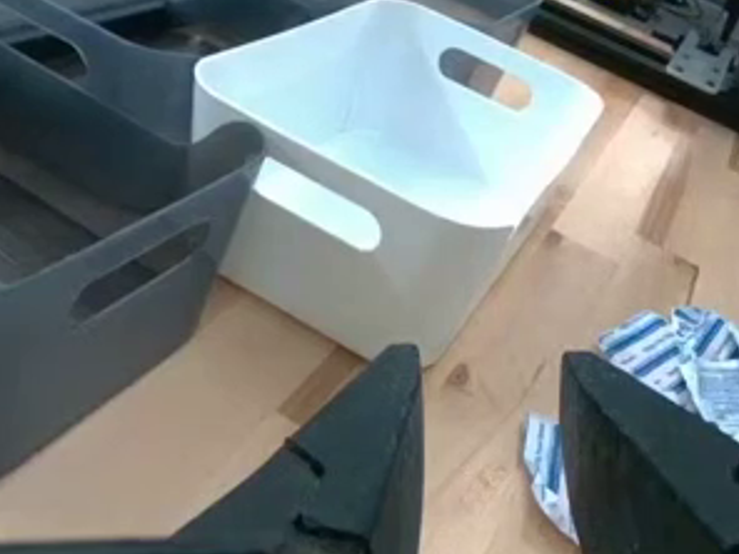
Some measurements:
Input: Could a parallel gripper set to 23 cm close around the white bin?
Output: Yes
